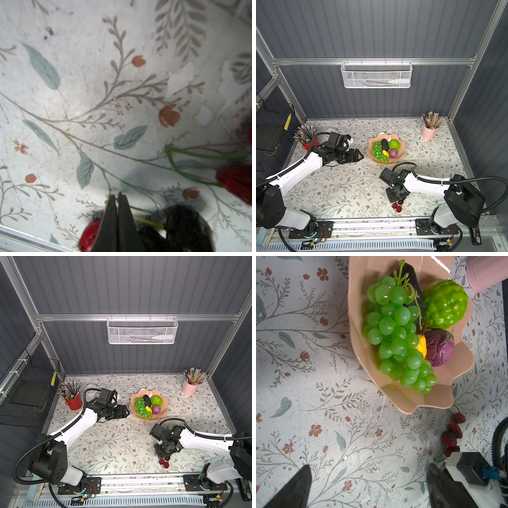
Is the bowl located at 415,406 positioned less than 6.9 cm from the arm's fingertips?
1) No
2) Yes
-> 1)
